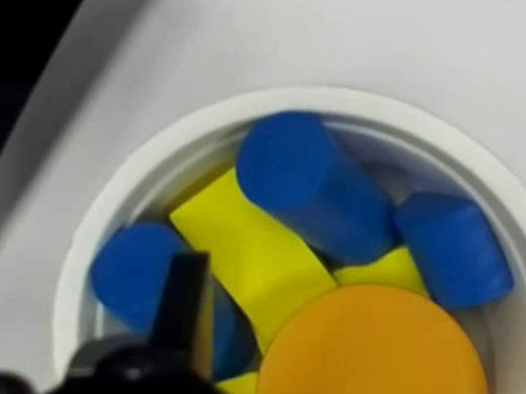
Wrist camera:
Prompt: If this photo were rotated 90 degrees counterclockwise, would the orange disc be above or below the yellow block at pixel 268,269?
Response: above

Prompt: If the orange disc is towed to the right on screen, is it being pulled toward the yellow block at pixel 268,269?
Response: no

Prompt: If the items were numbered upward starting from the bottom of the picture, which of the orange disc or the yellow block at pixel 268,269 gets the smaller number?
Response: the orange disc

Prompt: If the image is read out row by row starting from the top, is the orange disc reached before the yellow block at pixel 268,269?
Response: no

